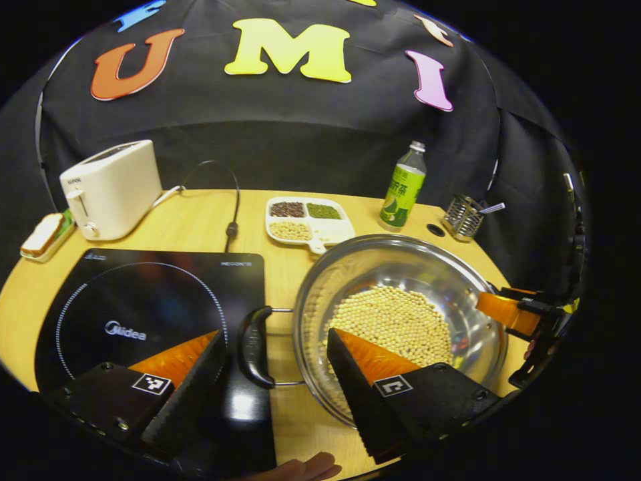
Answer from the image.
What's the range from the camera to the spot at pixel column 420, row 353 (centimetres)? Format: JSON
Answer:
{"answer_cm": 18.0}
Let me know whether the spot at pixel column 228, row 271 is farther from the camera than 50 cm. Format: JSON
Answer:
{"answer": false}
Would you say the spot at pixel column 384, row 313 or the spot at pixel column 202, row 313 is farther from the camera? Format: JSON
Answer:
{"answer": "spot at pixel column 384, row 313"}
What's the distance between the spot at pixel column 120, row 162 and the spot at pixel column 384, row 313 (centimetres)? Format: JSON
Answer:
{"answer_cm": 44.8}
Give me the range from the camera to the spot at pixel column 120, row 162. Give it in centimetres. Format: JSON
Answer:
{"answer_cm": 20.1}
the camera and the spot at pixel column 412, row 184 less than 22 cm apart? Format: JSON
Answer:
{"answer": false}
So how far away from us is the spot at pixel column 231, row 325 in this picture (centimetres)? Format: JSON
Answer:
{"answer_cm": 15.3}
